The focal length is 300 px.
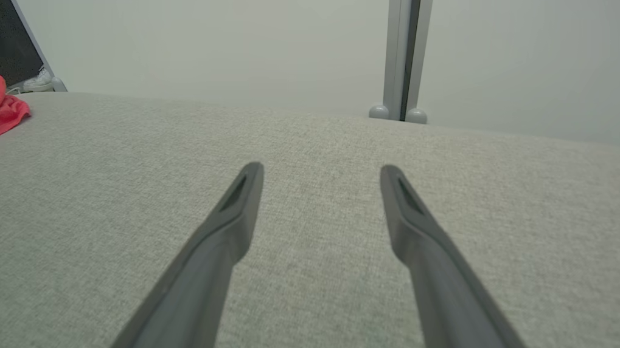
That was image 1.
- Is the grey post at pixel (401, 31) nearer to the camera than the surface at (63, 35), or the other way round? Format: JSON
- {"estimate": "grey post at pixel (401, 31)"}
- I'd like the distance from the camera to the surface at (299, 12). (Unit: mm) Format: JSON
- {"estimate_mm": 507}
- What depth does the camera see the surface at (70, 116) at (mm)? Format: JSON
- {"estimate_mm": 344}
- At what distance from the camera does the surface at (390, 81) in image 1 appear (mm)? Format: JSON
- {"estimate_mm": 524}
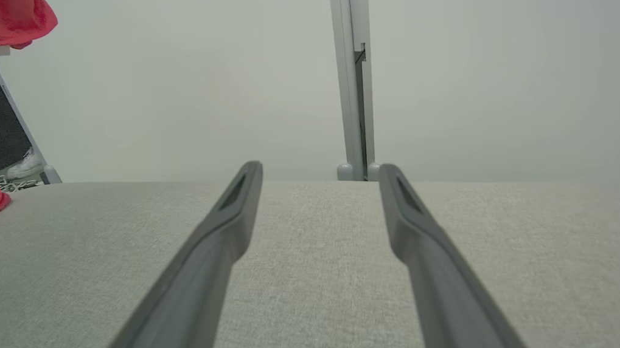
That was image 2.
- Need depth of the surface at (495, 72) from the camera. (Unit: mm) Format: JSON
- {"estimate_mm": 493}
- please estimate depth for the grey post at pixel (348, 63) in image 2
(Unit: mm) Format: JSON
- {"estimate_mm": 565}
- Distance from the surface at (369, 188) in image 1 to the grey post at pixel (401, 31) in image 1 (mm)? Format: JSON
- {"estimate_mm": 387}
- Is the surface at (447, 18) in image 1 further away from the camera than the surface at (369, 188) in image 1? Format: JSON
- {"estimate": true}
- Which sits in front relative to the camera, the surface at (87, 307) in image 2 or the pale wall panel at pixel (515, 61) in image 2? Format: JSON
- {"estimate": "surface at (87, 307) in image 2"}
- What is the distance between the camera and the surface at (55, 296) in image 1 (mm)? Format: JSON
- {"estimate_mm": 147}
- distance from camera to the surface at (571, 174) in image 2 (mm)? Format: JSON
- {"estimate_mm": 537}
